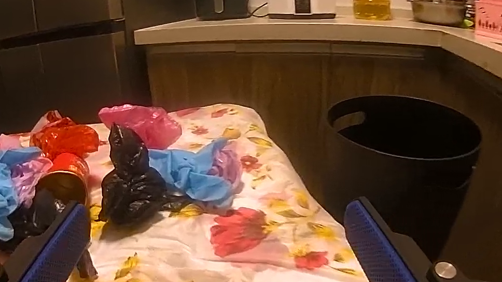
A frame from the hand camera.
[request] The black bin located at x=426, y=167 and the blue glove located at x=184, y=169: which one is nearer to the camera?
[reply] black bin
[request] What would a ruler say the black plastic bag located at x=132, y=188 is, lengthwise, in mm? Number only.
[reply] 92
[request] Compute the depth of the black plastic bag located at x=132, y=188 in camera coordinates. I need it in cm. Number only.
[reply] 32.2
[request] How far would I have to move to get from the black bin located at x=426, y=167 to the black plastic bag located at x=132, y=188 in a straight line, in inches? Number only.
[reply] 12.0
